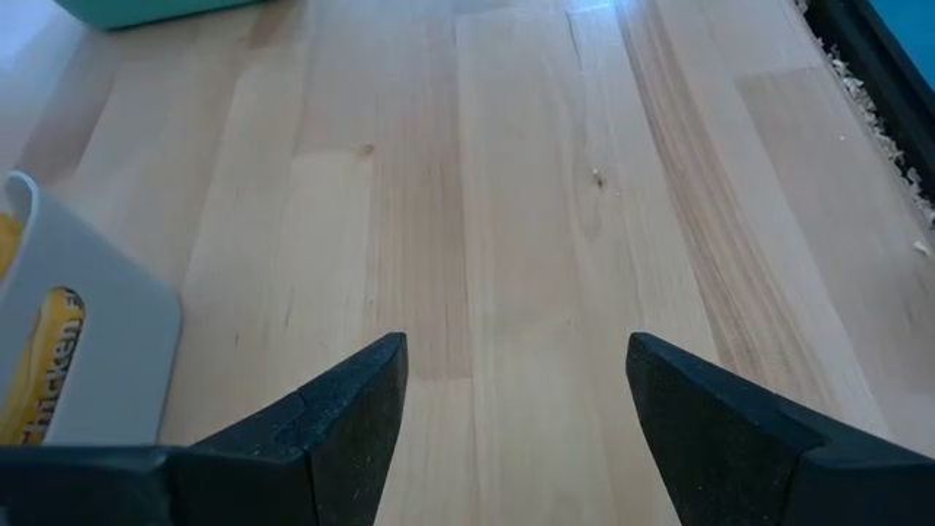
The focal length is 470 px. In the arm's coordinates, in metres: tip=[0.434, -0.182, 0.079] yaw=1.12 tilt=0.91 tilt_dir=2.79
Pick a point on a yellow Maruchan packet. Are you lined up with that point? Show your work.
Yellow Maruchan packet: at (31, 401)
Where the gripper would land if lowered vertically: (526, 431)
Offset right in the picture: about -0.150 m
Offset up in the picture: about 0.001 m
Picture right, in the arm's axes = (cos(yaw), sin(yaw)) = (cos(1.12), sin(1.12)) = (0.436, 0.900)
Picture up, in the arm's axes = (-sin(yaw), cos(yaw)) = (-0.900, 0.436)
Move = offset right * picture right + offset up * picture up = -0.150 * (0.436, 0.900) + 0.001 * (-0.900, 0.436) = (-0.066, -0.135) m
Target = tip + move = (0.434, -0.182) + (-0.066, -0.135) = (0.368, -0.317) m
Length of the move = sqrt((-0.066)^2 + (-0.135)^2) = 0.150 m
Lined up (within 0.02 m)? 0.150 >= 0.02, so no
